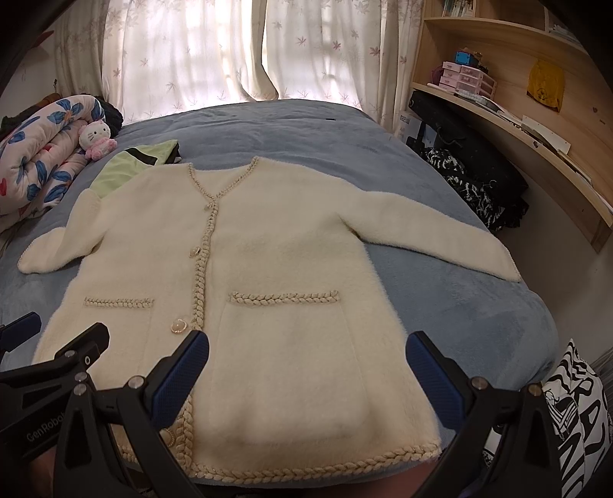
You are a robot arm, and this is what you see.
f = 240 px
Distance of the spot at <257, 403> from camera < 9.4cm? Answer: No.
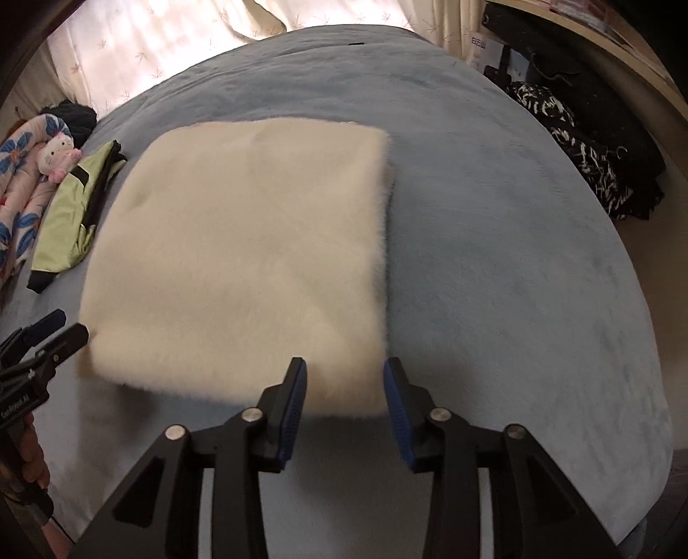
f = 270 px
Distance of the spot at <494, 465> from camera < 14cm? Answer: Yes.
